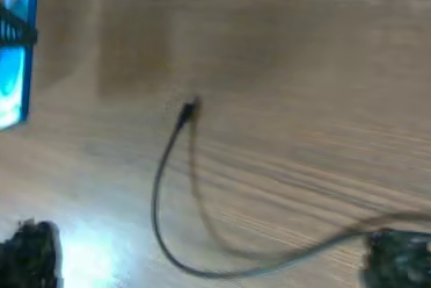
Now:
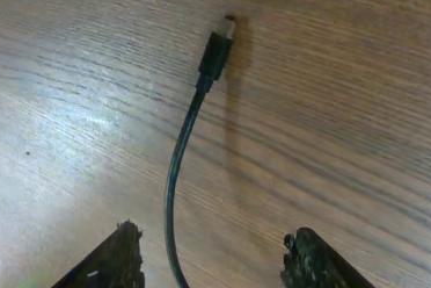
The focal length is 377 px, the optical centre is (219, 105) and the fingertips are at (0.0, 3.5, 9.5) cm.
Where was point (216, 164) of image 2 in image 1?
[183, 174]
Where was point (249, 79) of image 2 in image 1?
[206, 125]
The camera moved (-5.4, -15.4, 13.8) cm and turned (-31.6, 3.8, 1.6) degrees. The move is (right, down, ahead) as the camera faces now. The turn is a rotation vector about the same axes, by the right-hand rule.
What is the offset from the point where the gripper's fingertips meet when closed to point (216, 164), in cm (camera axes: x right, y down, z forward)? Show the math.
Match in image 1: (183, 174)
Lens distortion: small
With the camera's turn undone = (183, 174) rotated by (31.6, -3.8, -1.6) degrees = (153, -40)
Disparity in y = -40 - 164 = -204 px
Pixels from centre = -40 - 105 = -145 px
Depth = (focal length * move down - pixels from centre * move ahead) / disparity = (377 * (-15.4) - (-145) * 13.8) / (-204) = (-5805.8 - (-2001)) / (-204) = -3804.8 / (-204) = 18.7 cm
Right of the camera = (x - centre x) * depth / focal length = (216 - 219) * 18.7 / 377 = -0.1 cm
Down from the camera = (y - centre y) * depth / focal length = (164 - 105) * 18.7 / 377 = 2.9 cm
Offset = (right, down, depth) - fingertips = (-0.1, 2.9, 18.7) - (0.0, 3.5, 9.5) = (-0.1, -0.6, 9.2) cm
Between the fingers? no
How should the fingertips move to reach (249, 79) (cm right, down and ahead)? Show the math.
Match in image 1: (206, 125)
Lens distortion: small
With the camera's turn undone = (206, 125) rotated by (31.6, -3.8, -1.6) degrees = (174, -100)
Disparity in y = -100 - 79 = -179 px
Pixels from centre = -100 - 105 = -205 px
Depth = (focal length * move down - pixels from centre * move ahead) / disparity = (377 * (-15.4) - (-205) * 13.8) / (-179) = (-5805.8 - (-2829)) / (-179) = -2976.8 / (-179) = 16.6 cm
Right of the camera = (x - centre x) * depth / focal length = (249 - 219) * 16.6 / 377 = 1.3 cm
Down from the camera = (y - centre y) * depth / focal length = (79 - 105) * 16.6 / 377 = -1.1 cm
Offset = (right, down, depth) - fingertips = (1.3, -1.1, 16.6) - (0.0, 3.5, 9.5) = (1.3, -4.6, 7.1) cm
Between the fingers? no
